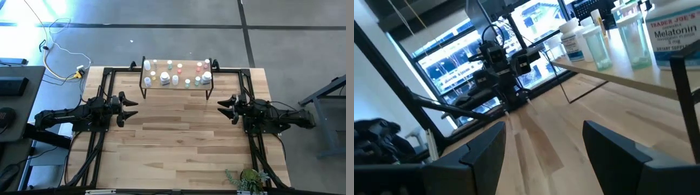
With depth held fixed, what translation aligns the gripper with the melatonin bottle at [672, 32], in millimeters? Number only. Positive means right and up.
(116, 56)
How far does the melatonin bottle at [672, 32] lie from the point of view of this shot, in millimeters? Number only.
154
